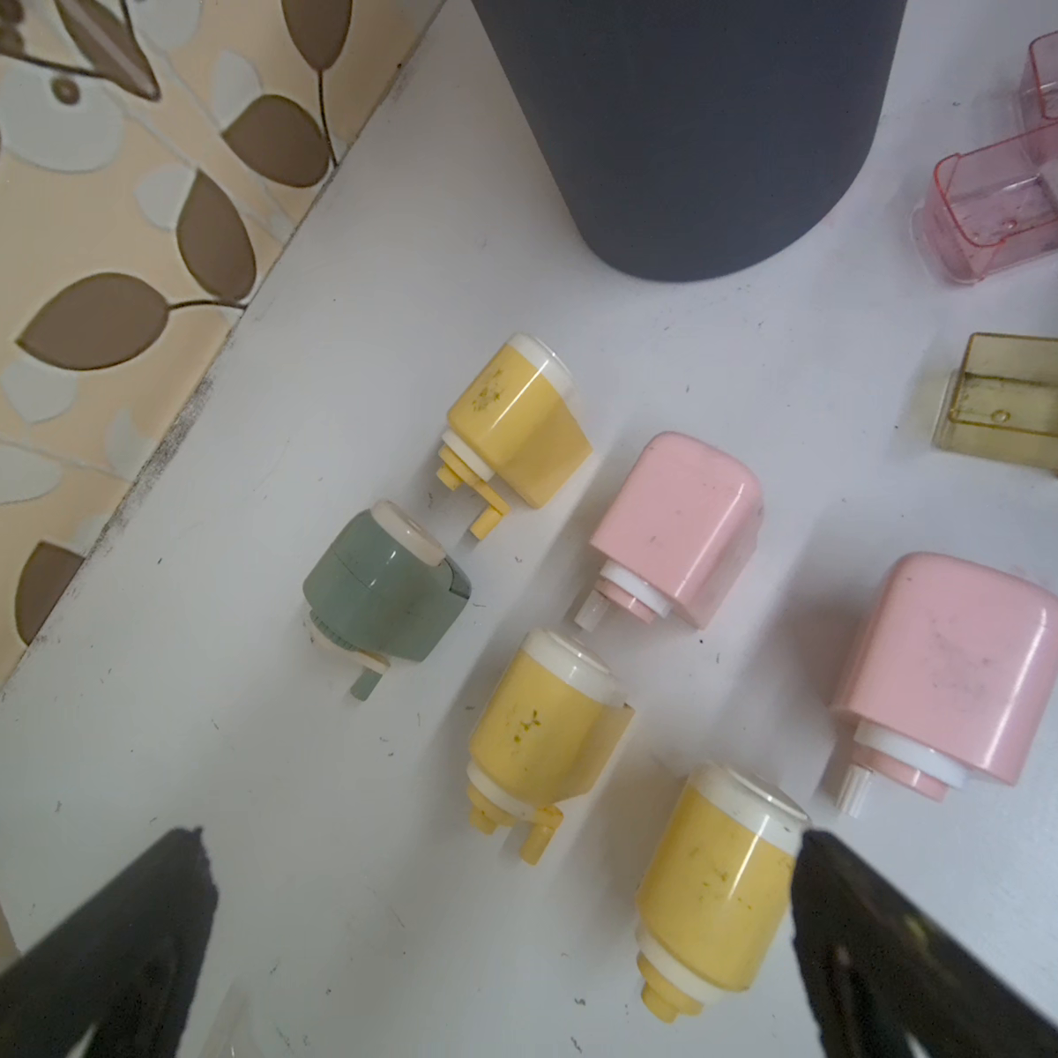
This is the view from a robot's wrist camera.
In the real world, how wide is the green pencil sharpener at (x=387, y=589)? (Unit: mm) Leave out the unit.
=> 80
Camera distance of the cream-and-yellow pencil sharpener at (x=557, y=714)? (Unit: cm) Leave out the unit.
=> 24.4
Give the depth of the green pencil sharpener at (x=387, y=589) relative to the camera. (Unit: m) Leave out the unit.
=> 0.307
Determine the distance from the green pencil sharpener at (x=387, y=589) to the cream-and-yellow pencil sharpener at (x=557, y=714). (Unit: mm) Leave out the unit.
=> 112
